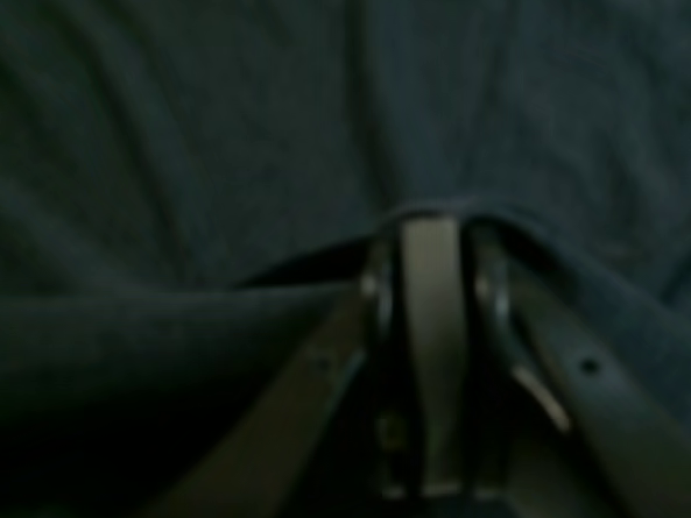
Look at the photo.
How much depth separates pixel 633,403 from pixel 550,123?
4.9 in

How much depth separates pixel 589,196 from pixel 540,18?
1.2 in

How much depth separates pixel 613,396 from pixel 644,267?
3.6 in

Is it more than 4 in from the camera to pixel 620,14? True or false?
true

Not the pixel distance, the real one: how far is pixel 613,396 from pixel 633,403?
0.1 in

